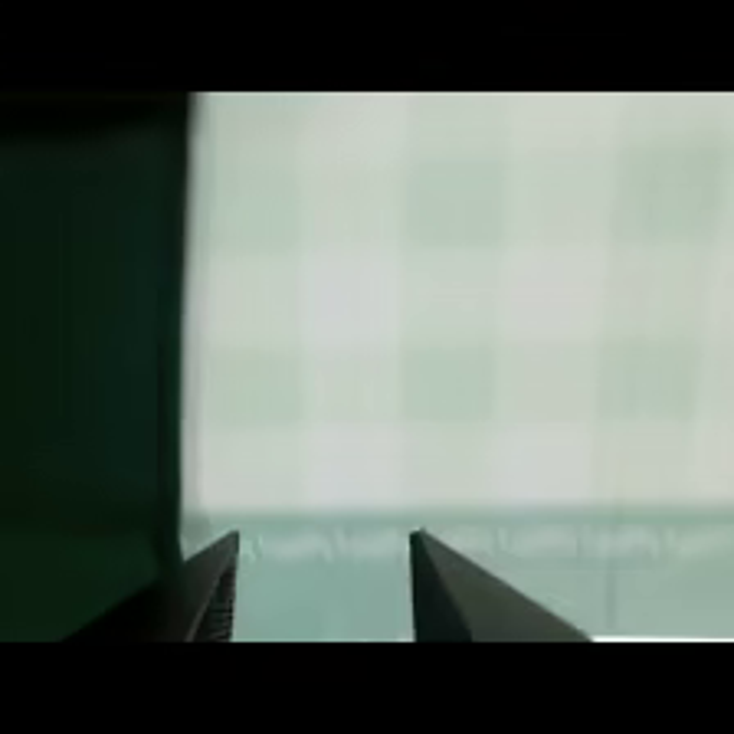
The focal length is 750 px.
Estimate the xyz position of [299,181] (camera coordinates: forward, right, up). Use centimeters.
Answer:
(29.7, -0.7, 9.0)

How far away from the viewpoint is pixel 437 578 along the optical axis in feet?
0.55

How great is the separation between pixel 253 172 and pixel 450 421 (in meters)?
0.13

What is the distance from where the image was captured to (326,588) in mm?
342

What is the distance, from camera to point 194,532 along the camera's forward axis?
1.116ft

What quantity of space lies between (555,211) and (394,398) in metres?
0.10

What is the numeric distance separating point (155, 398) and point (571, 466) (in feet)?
0.59

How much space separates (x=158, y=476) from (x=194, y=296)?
0.269 ft

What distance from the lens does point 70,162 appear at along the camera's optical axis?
0.975 feet

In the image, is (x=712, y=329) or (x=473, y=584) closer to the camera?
(x=473, y=584)

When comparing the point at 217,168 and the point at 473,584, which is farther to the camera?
the point at 217,168

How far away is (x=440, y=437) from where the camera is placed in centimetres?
32.1

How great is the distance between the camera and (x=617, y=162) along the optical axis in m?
0.29

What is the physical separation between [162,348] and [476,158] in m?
0.15

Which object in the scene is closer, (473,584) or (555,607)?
(473,584)

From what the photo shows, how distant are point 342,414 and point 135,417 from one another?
89mm

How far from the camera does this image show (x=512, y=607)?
14.5 cm

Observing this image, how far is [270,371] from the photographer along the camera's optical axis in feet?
1.04

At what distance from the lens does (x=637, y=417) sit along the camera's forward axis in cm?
31.6

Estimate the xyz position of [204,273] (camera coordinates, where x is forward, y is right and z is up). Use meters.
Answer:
(0.308, -0.047, 0.056)

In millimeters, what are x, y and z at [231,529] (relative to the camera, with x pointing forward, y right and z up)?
(338, -39, -54)
